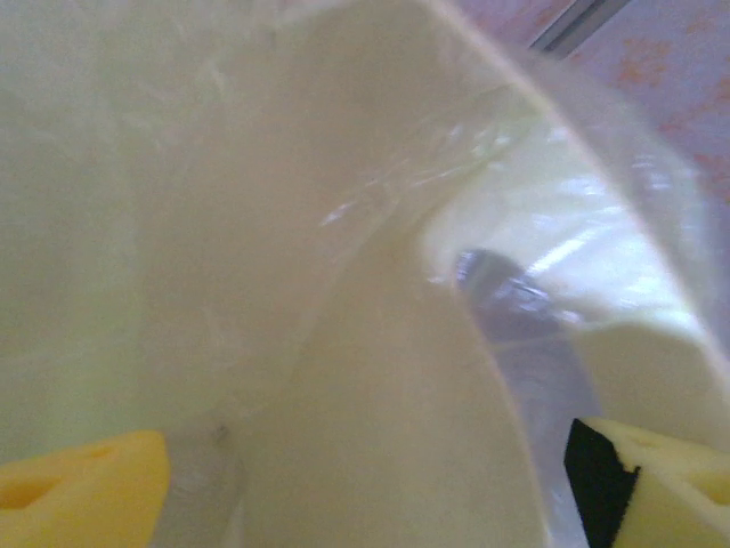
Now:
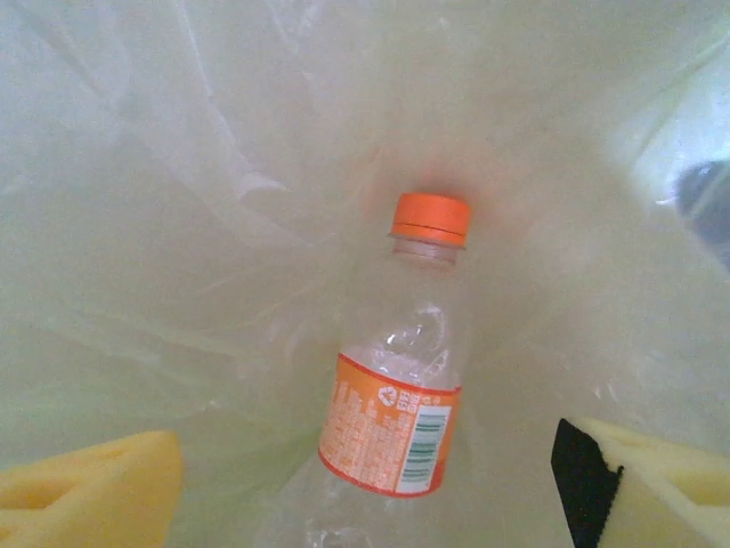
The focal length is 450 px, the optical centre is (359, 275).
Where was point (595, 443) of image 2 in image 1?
on the gripper
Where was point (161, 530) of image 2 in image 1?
on the gripper
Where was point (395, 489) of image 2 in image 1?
out of view
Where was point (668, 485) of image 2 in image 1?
on the gripper
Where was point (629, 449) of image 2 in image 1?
on the gripper
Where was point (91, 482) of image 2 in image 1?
on the gripper
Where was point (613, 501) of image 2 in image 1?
on the gripper
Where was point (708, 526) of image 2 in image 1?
on the gripper
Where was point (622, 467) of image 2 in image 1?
on the gripper
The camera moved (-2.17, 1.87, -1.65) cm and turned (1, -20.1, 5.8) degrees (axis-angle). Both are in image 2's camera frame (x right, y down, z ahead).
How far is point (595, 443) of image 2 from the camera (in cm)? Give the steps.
Same point in image 1: it moves with the camera, so can't triangulate
Depth by eye ≈ 7.7 cm
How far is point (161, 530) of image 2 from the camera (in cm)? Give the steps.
Same point in image 1: it moves with the camera, so can't triangulate
Depth by eye ≈ 8.7 cm
